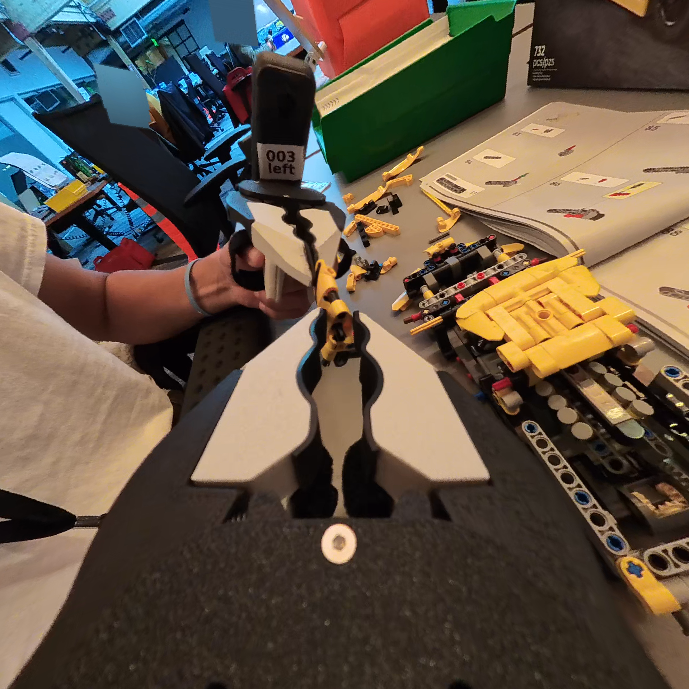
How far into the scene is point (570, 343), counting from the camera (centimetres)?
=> 13.3 centimetres.
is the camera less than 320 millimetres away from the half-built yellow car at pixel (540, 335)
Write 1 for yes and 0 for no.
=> 1
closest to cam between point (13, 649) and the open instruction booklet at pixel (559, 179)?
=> Point (13, 649).
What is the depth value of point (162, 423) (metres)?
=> 0.305 metres.
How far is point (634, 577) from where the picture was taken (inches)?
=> 4.0 inches.
